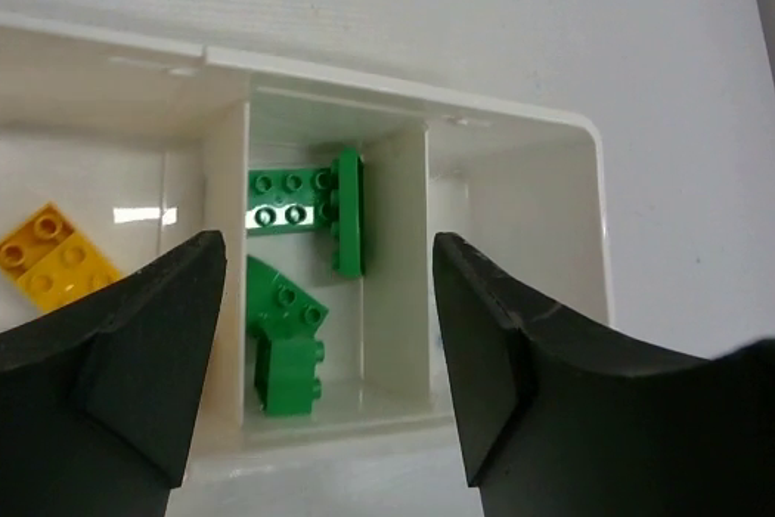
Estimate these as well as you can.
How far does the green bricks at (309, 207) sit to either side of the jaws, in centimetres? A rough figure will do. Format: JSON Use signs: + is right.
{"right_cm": -2}
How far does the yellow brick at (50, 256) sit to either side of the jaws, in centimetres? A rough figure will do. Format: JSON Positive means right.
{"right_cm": -12}
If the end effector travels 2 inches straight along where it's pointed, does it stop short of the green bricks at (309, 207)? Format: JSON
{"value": true}
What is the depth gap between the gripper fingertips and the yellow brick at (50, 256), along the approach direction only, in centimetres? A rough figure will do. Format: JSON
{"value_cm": 4}
